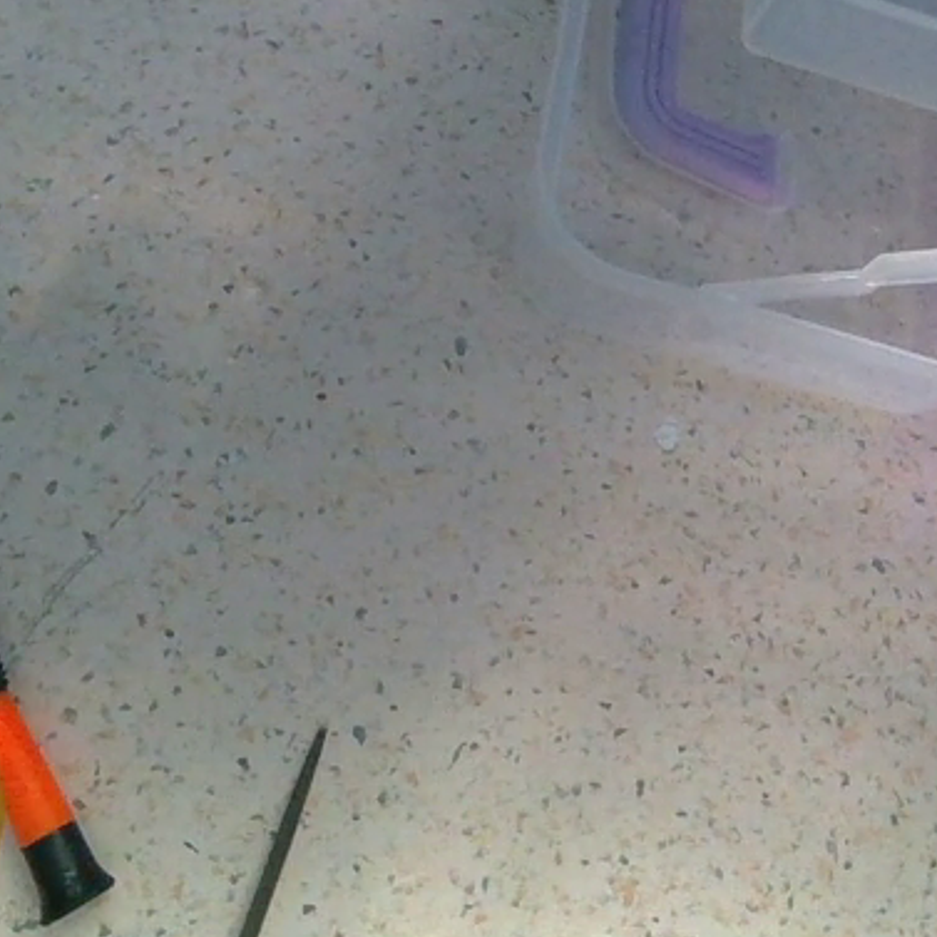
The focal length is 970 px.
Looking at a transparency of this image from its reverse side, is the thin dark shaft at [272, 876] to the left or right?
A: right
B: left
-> A
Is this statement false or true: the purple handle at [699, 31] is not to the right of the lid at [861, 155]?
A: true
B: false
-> A
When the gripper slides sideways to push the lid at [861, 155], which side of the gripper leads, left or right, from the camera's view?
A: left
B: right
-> B
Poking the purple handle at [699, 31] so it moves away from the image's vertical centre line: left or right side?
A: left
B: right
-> A
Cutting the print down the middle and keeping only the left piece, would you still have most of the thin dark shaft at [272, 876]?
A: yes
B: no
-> A
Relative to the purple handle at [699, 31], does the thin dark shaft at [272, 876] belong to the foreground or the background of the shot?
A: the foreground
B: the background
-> A
